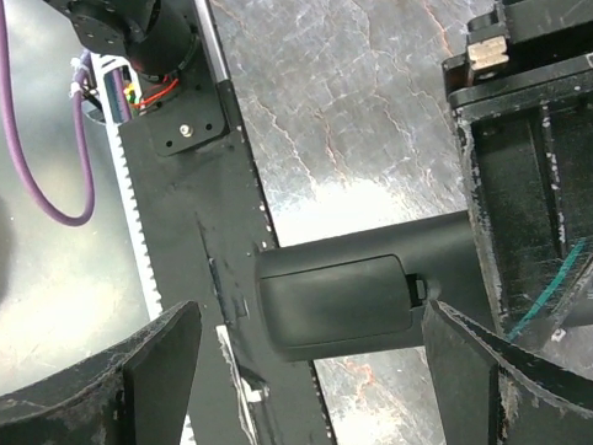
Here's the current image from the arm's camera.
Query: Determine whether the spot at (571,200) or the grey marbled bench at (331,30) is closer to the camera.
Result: spot at (571,200)
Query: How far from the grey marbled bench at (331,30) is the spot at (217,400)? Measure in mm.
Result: 328
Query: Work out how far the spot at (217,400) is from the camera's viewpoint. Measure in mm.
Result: 391
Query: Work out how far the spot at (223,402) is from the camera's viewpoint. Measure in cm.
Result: 38.9
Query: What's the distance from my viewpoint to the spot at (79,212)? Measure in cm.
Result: 46.5
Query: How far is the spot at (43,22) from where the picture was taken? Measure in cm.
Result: 51.6
